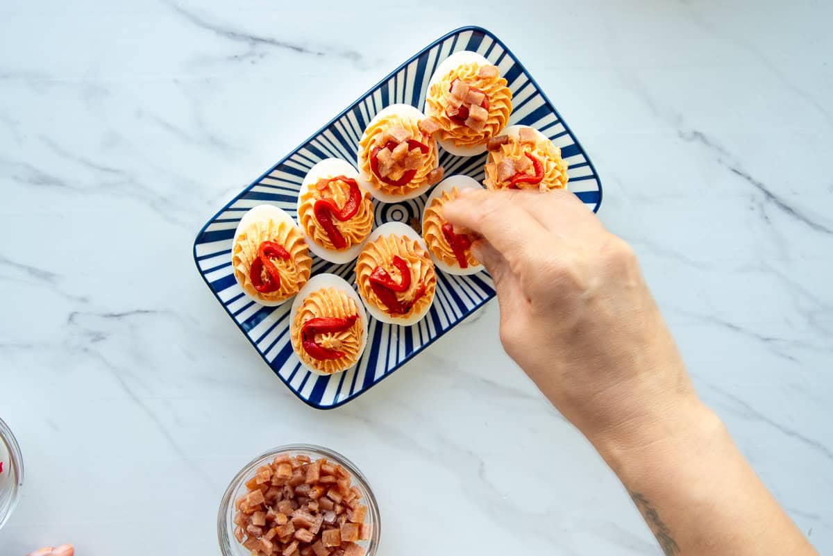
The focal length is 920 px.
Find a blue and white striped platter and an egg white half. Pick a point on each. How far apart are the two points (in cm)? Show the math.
Blue and white striped platter: pixel (344, 146), depth: about 49.9 cm
Egg white half: pixel (311, 182), depth: about 48.8 cm
Difference across the image: about 2.7 cm
Depth difference = 49.9 - 48.8 = 1.1 cm
Distance = sqrt(difference across the image^2 + depth difference^2) = sqrt(2.7^2 + 1.1^2) = 2.9 cm
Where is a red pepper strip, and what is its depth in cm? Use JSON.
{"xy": [339, 213], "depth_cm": 48.1}
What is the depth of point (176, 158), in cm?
51.5
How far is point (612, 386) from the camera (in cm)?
39.1
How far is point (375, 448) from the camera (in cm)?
52.1
